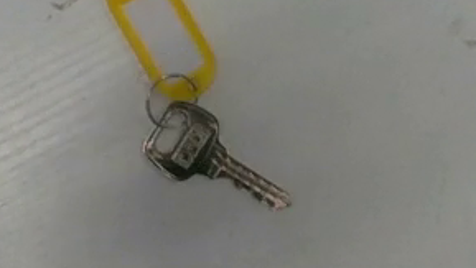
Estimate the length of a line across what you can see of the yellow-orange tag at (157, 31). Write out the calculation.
True size ≈ 2.2 cm
Endpoints: (132, 46), (189, 13)
Size in the image = sqrt((189 - 132)^2 + (46 - 13)^2) = 66 px
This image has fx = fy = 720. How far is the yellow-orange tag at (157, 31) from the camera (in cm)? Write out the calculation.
Distance = focal length * true size / size in the image = 720 * 2.2 / 66 = 24.0 cm
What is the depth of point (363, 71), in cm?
24.2
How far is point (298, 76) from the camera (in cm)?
24.1
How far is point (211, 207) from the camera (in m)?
0.245
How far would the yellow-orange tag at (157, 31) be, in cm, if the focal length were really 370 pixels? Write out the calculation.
Distance = focal length * true size / size in the image = 370 * 2.2 / 66 = 12.3 cm
